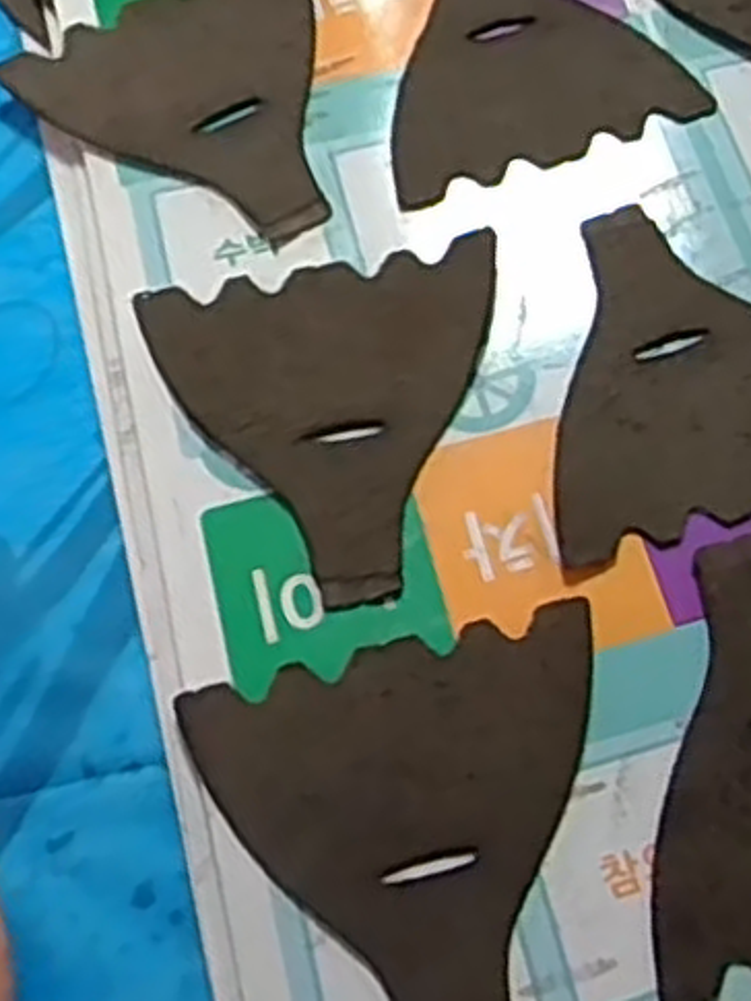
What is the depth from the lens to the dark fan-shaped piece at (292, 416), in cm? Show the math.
Edges: (328, 264), (328, 609)
True span parallel to the image plane ≈ 12.2 cm
Apparent span = 609 - 264 = 345 px
Focal length ≈ 1220 px
Depth = focal length * true span / apparent span = 1220 * 12.2 / 345 = 43.1 cm
